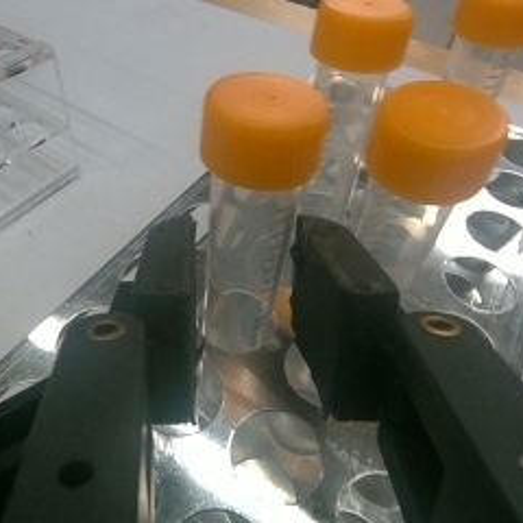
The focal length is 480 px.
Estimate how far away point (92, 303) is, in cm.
10.3
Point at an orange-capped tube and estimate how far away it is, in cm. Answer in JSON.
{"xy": [436, 144], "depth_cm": 7.2}
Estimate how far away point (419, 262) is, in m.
0.086
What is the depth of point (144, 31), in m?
0.378
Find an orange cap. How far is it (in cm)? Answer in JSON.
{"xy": [266, 112], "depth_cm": 6.6}
